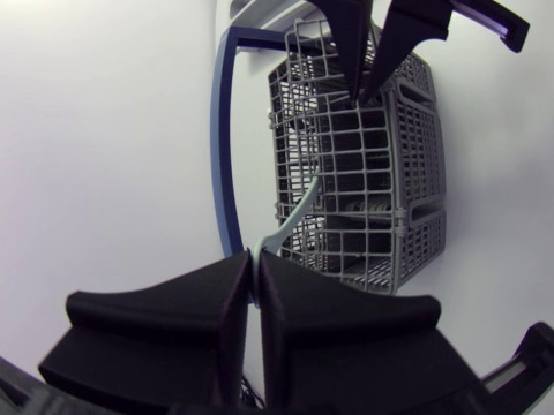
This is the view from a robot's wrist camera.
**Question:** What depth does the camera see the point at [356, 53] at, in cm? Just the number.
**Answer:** 11.9

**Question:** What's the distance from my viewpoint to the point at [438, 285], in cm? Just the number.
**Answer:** 24.8

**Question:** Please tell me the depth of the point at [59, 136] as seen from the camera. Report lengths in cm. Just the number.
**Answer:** 46.0

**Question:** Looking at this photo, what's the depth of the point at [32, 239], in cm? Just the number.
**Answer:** 42.7

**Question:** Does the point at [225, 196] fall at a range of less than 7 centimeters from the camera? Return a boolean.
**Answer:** False

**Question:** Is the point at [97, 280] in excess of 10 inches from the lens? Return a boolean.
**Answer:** True

